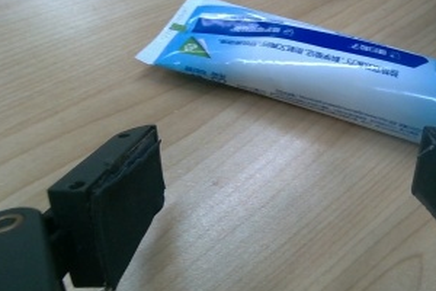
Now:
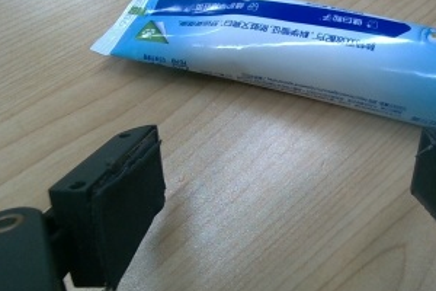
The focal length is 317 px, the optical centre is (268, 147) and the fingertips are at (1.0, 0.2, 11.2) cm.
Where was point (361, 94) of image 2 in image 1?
[383, 115]
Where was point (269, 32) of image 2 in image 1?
[304, 55]
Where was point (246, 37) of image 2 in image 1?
[283, 56]
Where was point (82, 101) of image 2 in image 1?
[122, 104]
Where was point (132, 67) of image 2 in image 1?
[170, 78]
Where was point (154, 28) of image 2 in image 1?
[196, 43]
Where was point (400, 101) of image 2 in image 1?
[417, 123]
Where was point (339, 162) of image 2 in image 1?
[359, 176]
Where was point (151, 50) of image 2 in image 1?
[193, 62]
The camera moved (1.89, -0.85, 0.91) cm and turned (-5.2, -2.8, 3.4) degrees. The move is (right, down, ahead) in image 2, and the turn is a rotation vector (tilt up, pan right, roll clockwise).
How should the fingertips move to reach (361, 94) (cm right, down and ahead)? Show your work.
In image 1: (383, 115)
Lens distortion: small
With the camera's turn undone = (383, 115) rotated by (5.2, 2.8, -3.4) degrees = (400, 77)
Disparity in x = 400 - 361 = 39 px
Pixels from centre = 400 - 268 = 132 px
Depth = (focal length * move right - pixels from centre * move ahead) / disparity = (317 * 1.89 - 132 * 0.91) / 39 = (599.13 - 120.12) / 39 = 479.01 / 39 = 12.3 cm
Right of the camera = (x - centre x) * depth / focal length = (361 - 268) * 12.3 / 317 = 3.6 cm
Down from the camera = (y - centre y) * depth / focal length = (94 - 147) * 12.3 / 317 = -2.1 cm
From the fingertips = (right, down, depth) - fingertips = (3.6, -2.1, 12.3) - (1.0, 0.2, 11.2) = (2.6, -2.3, 1.1) cm
Between the fingers? no
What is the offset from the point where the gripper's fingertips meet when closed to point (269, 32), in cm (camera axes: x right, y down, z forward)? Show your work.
In image 1: (304, 55)
Lens distortion: small
With the camera's turn undone = (304, 55) rotated by (5.2, 2.8, -3.4) degrees = (315, 20)
Disparity in x = 315 - 269 = 46 px
Pixels from centre = 315 - 268 = 47 px
Depth = (focal length * move right - pixels from centre * move ahead) / disparity = (317 * 1.89 - 47 * 0.91) / 46 = (599.13 - 42.77) / 46 = 556.36 / 46 = 12.1 cm
Right of the camera = (x - centre x) * depth / focal length = (269 - 268) * 12.1 / 317 = 0.0 cm
Down from the camera = (y - centre y) * depth / focal length = (32 - 147) * 12.1 / 317 = -4.4 cm
From the fingertips = (right, down, depth) - fingertips = (0.0, -4.4, 12.1) - (1.0, 0.2, 11.2) = (-1.0, -4.6, 0.9) cm
Between the fingers? no
